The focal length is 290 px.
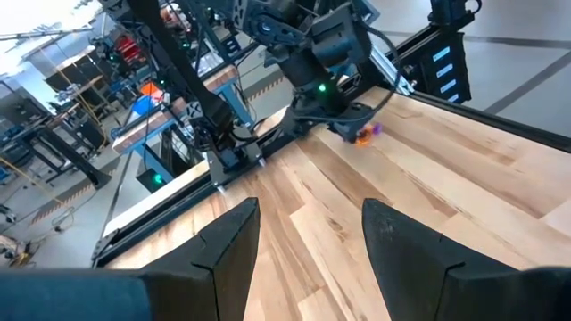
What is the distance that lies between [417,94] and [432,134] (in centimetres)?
13.3

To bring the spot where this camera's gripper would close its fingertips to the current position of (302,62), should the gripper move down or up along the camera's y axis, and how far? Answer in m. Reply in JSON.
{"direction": "up", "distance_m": 0.166}

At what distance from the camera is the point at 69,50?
15.048ft

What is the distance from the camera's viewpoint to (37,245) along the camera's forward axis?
336.1cm

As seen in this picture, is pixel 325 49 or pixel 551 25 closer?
pixel 325 49

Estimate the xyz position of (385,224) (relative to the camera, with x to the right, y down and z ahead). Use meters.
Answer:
(0.029, 0.018, 0.085)

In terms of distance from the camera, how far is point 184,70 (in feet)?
1.716

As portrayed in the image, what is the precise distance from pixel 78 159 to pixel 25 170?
1.798m

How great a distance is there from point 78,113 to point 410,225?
6358 millimetres

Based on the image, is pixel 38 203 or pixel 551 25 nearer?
pixel 551 25

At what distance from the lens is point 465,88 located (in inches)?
27.61

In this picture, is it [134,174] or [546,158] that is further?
[134,174]

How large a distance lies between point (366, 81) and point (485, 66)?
5.804 feet

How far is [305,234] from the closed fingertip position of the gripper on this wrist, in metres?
0.329

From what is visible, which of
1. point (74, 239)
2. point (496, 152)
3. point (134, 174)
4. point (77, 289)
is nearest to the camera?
point (77, 289)

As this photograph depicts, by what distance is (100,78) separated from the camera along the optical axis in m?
5.154

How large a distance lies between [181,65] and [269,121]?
29.4cm

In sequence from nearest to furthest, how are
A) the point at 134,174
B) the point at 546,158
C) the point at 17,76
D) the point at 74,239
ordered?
1. the point at 546,158
2. the point at 74,239
3. the point at 134,174
4. the point at 17,76

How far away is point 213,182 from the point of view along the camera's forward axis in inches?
24.78

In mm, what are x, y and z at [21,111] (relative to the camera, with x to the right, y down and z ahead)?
(-4210, -823, 4531)

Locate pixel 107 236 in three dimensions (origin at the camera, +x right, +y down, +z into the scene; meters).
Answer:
(-0.434, 0.178, 0.691)

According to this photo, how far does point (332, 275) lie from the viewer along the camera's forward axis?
1.165 ft

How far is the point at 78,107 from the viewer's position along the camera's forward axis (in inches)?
201.52

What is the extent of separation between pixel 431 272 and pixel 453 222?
0.314 metres

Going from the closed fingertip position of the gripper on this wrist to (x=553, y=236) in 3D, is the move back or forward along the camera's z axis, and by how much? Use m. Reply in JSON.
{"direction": "forward", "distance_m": 0.164}

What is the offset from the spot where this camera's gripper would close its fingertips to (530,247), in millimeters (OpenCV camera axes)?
(225, 63, 167)

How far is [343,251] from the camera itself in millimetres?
374
